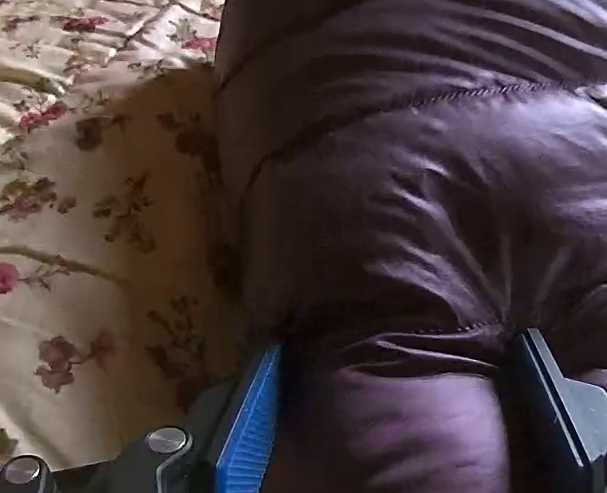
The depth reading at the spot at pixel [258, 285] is 12.9 centimetres.
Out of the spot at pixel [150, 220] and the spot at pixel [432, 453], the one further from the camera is the spot at pixel [150, 220].
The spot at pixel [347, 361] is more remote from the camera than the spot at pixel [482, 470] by 2.2 centimetres.
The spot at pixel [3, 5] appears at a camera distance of 31.3 centimetres.
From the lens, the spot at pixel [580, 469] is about 6.6 centimetres away.
